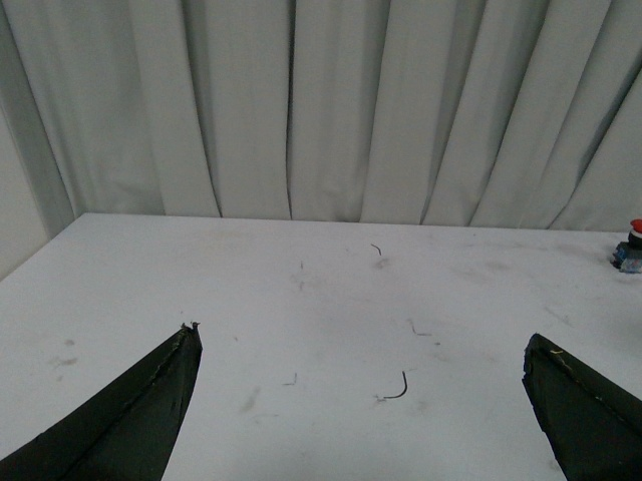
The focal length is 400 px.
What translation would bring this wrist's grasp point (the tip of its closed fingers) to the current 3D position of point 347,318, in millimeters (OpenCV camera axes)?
(23, 67, 388)

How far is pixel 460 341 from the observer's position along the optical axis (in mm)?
463

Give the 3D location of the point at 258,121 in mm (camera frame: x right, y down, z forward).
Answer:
(-91, -179, 573)

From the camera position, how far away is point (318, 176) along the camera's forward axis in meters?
0.635

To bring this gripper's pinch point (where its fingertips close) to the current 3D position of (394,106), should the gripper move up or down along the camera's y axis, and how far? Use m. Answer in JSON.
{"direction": "up", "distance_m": 0.214}

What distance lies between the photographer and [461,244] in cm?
65.6

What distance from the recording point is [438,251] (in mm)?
634

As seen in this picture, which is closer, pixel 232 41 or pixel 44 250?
pixel 232 41

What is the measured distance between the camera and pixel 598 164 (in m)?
0.617

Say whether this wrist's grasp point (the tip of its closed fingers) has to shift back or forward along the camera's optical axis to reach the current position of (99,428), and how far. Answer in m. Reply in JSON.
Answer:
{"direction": "back", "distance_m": 0.037}

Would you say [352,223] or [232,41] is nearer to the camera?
[232,41]

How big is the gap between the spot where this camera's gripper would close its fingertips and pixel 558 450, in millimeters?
52

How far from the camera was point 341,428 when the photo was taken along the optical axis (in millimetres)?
360

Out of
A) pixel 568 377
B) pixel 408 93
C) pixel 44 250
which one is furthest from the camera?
pixel 44 250

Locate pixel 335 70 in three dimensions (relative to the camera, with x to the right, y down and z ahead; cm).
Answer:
(1.8, -23.4, 53.0)

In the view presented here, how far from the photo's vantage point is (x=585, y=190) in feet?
2.140

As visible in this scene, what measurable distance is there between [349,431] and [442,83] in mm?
447

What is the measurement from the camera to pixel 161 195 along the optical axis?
0.670m

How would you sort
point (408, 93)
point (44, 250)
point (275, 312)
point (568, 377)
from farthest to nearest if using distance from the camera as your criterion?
point (44, 250) > point (408, 93) > point (275, 312) > point (568, 377)

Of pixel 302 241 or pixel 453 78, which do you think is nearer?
pixel 453 78

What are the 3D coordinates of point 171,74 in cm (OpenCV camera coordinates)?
(-20.1, -22.9, 53.1)

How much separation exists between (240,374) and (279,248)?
0.251 m

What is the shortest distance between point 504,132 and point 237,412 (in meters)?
0.529

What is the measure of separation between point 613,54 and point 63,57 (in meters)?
0.725

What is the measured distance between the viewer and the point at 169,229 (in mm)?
653

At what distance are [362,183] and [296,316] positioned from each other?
262mm

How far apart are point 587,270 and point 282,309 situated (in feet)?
1.539
